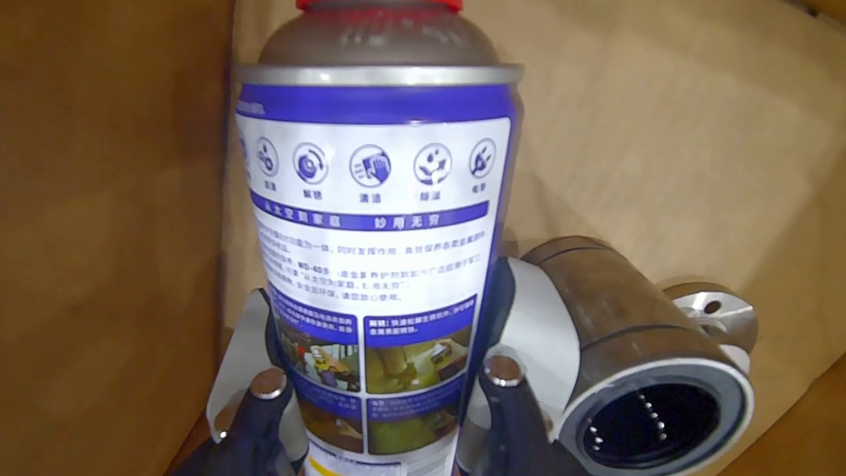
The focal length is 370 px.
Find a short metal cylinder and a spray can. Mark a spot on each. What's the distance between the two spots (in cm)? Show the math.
Short metal cylinder: pixel (657, 400), depth ≈ 9.9 cm
Spray can: pixel (380, 108), depth ≈ 5.6 cm
Gap in the image plane ≈ 9.5 cm
Depth gap = 9.9 - 5.6 = 4.3 cm
Distance = √(gap in the image plane² + depth gap²) = √(9.5² + 4.3²) = 10.4 cm
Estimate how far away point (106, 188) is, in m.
0.085
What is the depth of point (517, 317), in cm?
8.8
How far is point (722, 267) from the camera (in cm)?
13.9
